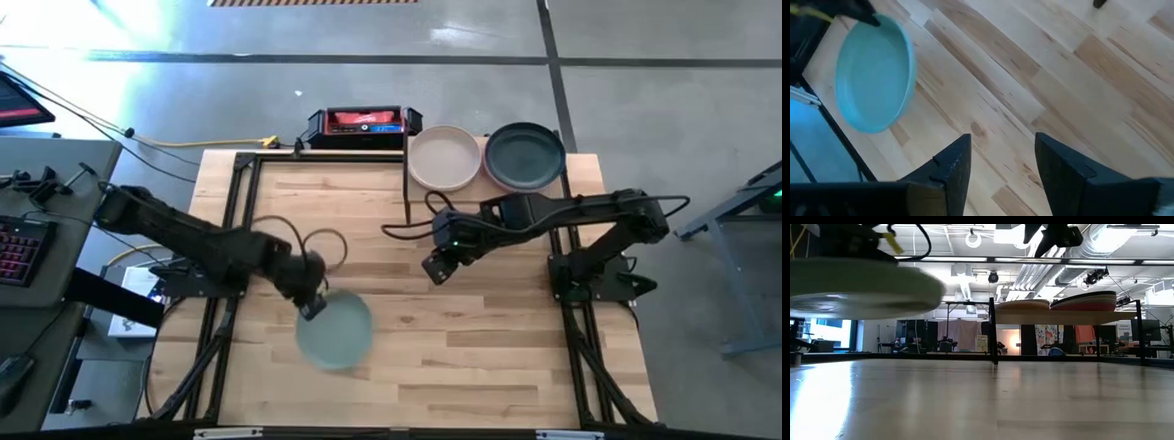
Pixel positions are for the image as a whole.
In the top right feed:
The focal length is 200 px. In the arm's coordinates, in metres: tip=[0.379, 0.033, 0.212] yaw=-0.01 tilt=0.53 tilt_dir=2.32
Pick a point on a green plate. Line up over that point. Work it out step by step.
Green plate: at (874, 75)
Where the gripper would land: (1043, 121)
Error right in the image ~ -0.262 m
Error up in the image ~ 0.075 m
Image right, in the arm's axes = (cos(yaw), sin(yaw)) = (cos(-0.01), sin(-0.01)) = (1.000, -0.010)
Image up, in the arm's axes = (-sin(yaw), cos(yaw)) = (0.010, 1.000)
Move = error right * image right + error up * image up = -0.262 * (1.000, -0.010) + 0.075 * (0.010, 1.000) = (-0.261, 0.078) m
Goal = tip + move = (0.379, 0.033) + (-0.261, 0.078) = (0.118, 0.111) m
Distance to move = sqrt((-0.261)**2 + 0.078**2) = 0.272 m
Lined up before moving (within 0.02 m)? 0.272 >= 0.02, so no
